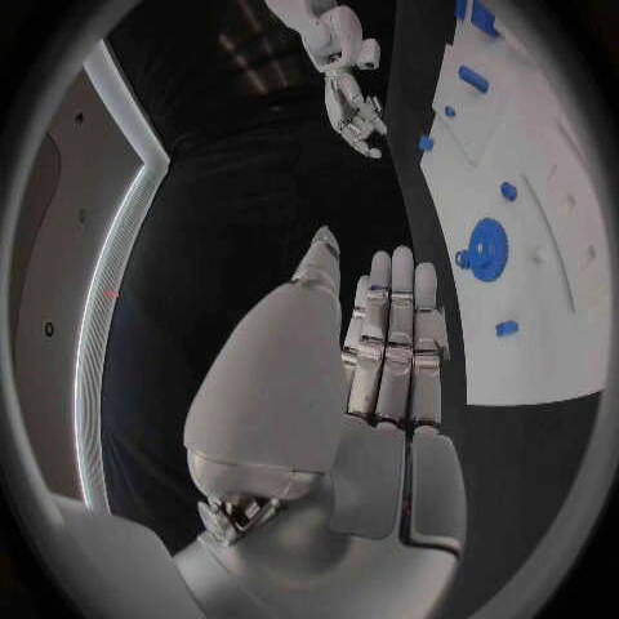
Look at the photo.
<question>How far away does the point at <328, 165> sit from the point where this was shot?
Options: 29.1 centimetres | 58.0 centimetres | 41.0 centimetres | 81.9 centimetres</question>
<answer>81.9 centimetres</answer>
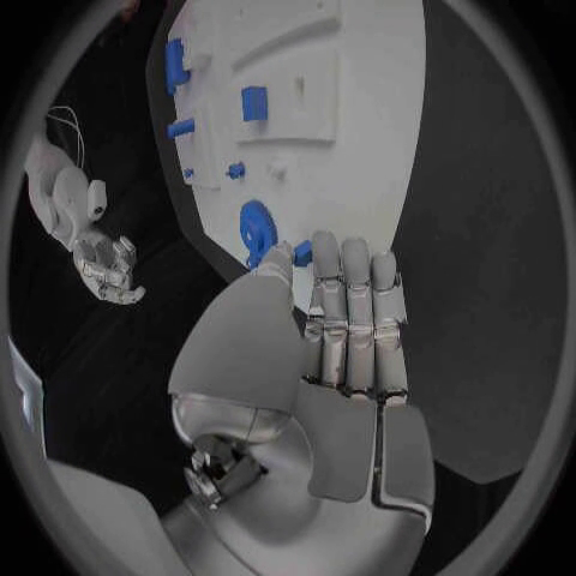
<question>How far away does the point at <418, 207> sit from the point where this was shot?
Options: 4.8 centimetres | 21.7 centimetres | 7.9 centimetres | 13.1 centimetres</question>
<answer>7.9 centimetres</answer>
